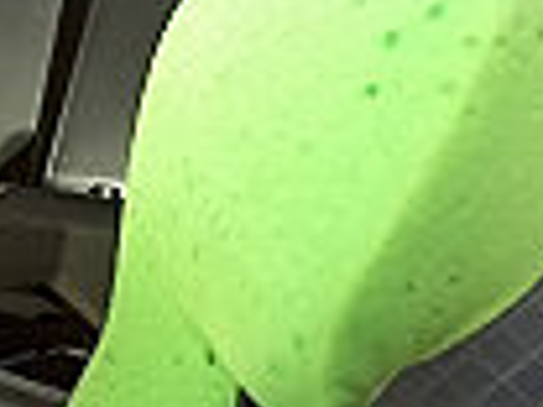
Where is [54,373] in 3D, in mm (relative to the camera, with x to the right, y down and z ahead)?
(-195, 154, 390)

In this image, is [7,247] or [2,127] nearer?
[7,247]

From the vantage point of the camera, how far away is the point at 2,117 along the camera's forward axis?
1.433 feet

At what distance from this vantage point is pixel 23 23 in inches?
17.69

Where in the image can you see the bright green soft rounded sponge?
(368, 185)

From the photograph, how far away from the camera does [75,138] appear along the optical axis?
454 mm

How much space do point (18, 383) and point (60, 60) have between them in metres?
0.32

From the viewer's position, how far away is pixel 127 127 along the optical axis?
45.0 centimetres

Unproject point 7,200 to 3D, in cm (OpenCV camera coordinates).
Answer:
(-21.0, -0.2, 33.9)

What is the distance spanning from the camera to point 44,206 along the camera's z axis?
0.34 m

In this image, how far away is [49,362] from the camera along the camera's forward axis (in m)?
0.40

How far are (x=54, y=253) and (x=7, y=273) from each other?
32mm

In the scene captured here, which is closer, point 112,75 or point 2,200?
point 2,200

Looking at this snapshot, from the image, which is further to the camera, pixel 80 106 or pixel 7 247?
pixel 80 106

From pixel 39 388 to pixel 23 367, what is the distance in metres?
0.03

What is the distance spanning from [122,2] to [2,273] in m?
0.40

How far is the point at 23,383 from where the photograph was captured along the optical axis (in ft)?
1.23

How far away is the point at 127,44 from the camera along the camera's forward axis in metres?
0.47
